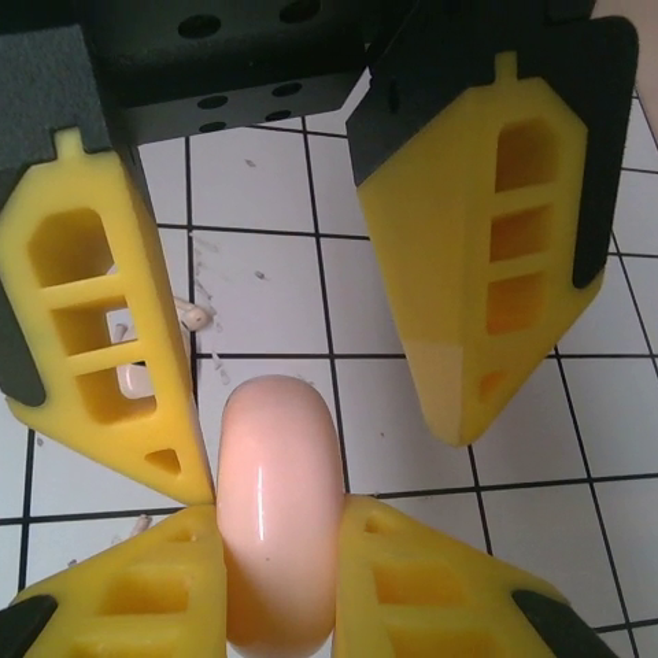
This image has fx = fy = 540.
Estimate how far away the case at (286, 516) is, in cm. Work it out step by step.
Real size: about 1.8 cm
Edges: (217, 516), (340, 516)
Size in the image = 340 - 217 = 123 px
Distance = focal length * real size / size in the image = 540 * 1.8 / 123 = 7.9 cm
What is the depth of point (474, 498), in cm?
38.4
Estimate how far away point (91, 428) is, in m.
0.082
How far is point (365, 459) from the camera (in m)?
0.374
